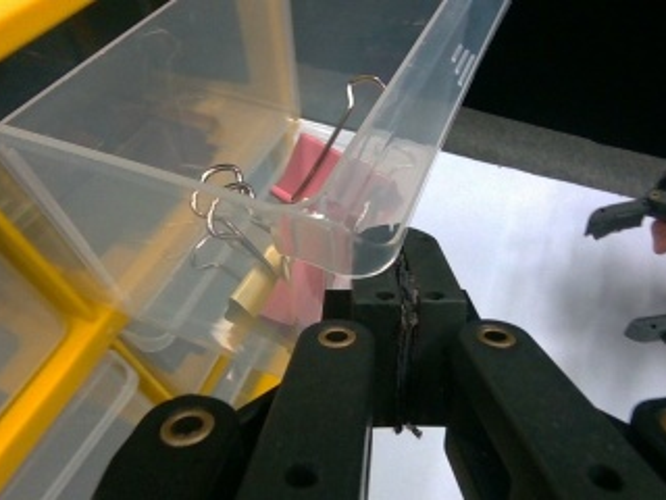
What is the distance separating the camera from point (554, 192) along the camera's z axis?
46.9cm

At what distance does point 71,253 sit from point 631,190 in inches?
56.65

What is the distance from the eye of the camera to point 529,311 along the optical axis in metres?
0.388

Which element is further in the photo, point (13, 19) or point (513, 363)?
point (13, 19)

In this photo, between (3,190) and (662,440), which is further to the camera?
(3,190)

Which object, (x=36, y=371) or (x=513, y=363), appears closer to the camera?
(x=513, y=363)

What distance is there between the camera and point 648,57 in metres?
1.066

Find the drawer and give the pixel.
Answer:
(219, 134)

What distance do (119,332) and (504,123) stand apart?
4.748 feet

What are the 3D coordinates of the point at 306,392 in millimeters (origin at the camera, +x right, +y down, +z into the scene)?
(-4, 20, 63)

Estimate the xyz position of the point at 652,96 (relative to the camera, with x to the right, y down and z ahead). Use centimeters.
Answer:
(82.5, -39.5, 113.3)

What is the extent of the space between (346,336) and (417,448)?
0.285 meters

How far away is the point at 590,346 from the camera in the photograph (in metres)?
0.367

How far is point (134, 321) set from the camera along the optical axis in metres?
0.163

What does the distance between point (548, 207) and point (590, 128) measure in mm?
1015

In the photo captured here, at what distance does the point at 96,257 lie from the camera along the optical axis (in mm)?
119

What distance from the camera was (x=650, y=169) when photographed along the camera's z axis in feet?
4.131

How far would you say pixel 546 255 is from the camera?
0.424 metres
